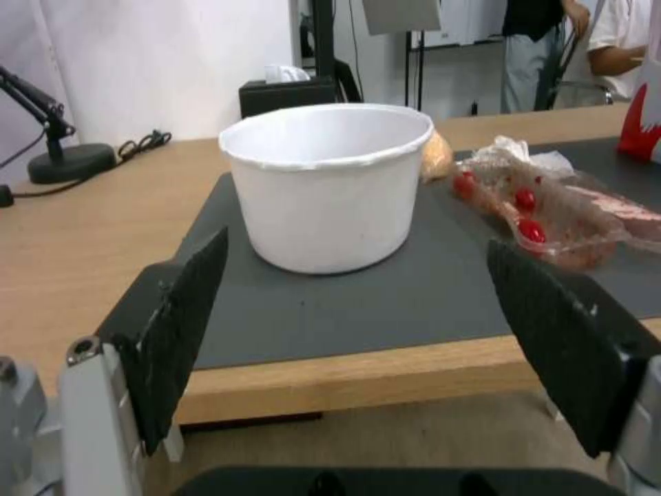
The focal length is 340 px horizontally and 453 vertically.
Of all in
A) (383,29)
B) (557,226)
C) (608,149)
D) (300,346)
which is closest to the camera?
(300,346)

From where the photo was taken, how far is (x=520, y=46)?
2.08 meters

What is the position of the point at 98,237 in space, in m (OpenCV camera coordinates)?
(-0.303, -0.011, 0.432)

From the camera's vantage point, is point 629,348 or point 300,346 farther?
point 300,346

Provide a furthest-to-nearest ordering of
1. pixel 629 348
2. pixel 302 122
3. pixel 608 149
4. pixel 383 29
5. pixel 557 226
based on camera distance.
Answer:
pixel 383 29 > pixel 608 149 > pixel 302 122 > pixel 557 226 > pixel 629 348

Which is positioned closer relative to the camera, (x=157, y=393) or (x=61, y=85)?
(x=157, y=393)

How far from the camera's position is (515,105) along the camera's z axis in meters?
2.16

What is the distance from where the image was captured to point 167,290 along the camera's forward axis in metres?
0.09

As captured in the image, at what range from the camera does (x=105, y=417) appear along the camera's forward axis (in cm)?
6.2

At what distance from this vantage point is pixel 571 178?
1.497ft

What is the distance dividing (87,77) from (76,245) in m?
0.52

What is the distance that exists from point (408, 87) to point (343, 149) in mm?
2421

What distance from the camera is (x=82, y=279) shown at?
1.167 feet

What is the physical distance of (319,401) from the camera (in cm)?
24.6

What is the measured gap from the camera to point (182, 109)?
797 mm

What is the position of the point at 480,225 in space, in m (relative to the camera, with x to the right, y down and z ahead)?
(0.172, -0.020, 0.382)

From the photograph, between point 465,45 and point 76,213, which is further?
point 465,45

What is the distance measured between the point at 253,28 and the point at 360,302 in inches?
25.43

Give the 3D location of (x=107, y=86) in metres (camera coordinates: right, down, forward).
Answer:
(-0.521, -0.283, 0.771)

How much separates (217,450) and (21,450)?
3.855 ft

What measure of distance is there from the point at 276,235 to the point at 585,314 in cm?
26.3

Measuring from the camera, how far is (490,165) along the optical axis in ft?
1.58

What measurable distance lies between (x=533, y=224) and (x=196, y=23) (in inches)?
29.36
